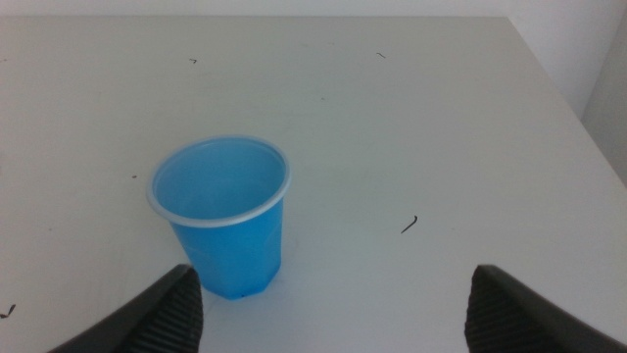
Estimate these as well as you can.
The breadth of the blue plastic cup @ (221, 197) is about 66mm.
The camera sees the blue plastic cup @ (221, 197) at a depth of 271mm.
